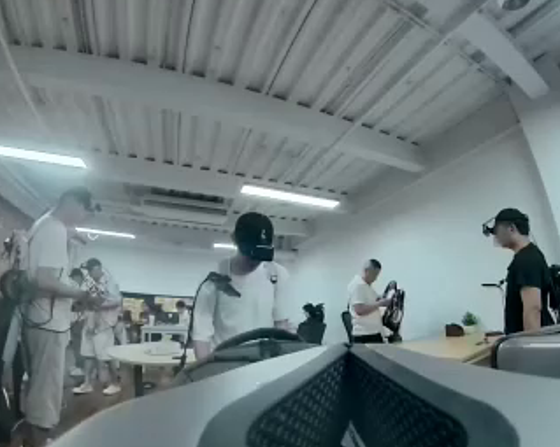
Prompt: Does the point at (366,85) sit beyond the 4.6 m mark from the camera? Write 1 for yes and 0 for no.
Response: 0

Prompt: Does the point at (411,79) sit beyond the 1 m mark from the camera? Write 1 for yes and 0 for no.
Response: 1

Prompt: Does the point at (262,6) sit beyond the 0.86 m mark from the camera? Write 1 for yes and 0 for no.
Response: 1

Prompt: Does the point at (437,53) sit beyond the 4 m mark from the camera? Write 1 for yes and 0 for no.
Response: 0

